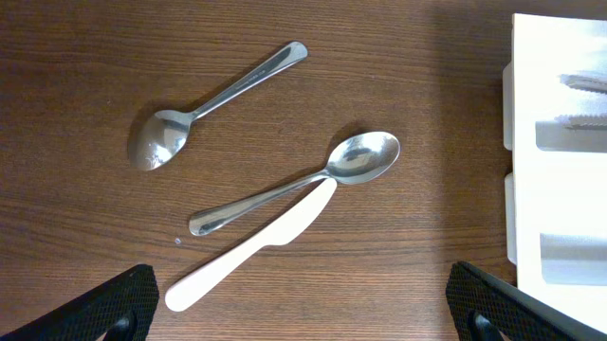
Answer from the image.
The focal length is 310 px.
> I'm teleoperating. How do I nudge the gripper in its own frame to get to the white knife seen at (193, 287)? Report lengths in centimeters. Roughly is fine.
The TCP reaches the white knife seen at (193, 287) after a tool-frame translation of 9 cm to the left, 13 cm down and 12 cm forward.
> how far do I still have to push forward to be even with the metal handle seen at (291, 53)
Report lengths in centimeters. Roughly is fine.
About 24 cm, forward only.
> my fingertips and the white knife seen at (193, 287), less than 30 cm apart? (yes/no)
yes
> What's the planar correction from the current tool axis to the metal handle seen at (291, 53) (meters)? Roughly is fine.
The in-plane displacement from the gripper axis to the metal handle seen at (291, 53) amounts to 0.01 m to the left and 0.04 m up.
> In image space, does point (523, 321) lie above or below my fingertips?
Point (523, 321) appears below the fingertips in the photo.
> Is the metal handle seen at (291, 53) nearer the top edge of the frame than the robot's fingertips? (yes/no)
Yes.
